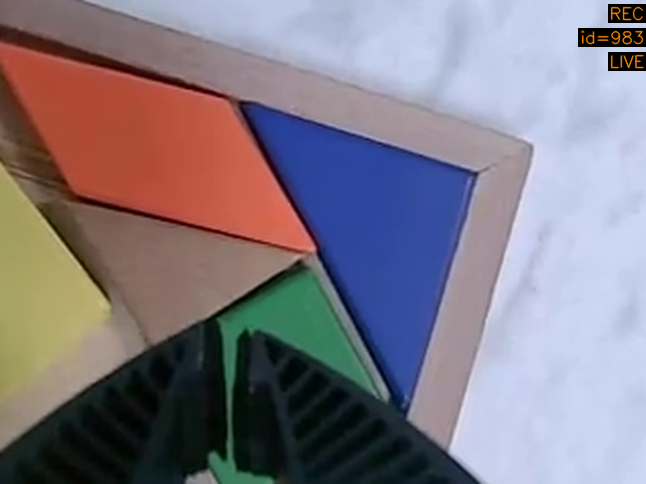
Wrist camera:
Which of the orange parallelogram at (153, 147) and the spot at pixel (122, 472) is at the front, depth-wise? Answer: spot at pixel (122, 472)
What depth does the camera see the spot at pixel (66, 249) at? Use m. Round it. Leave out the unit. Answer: 0.18
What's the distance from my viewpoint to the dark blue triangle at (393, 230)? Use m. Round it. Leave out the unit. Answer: 0.19
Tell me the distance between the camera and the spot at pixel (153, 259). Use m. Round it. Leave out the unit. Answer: 0.18
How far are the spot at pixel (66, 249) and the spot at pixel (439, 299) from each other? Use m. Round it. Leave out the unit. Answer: 0.07
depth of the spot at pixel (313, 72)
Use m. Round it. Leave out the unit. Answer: 0.19
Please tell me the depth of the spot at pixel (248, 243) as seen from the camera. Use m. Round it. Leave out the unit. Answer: 0.18
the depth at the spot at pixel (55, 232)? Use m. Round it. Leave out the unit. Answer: 0.18
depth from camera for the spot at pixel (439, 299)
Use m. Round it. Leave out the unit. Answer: 0.19
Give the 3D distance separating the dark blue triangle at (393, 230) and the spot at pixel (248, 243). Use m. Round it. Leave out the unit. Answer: 0.03
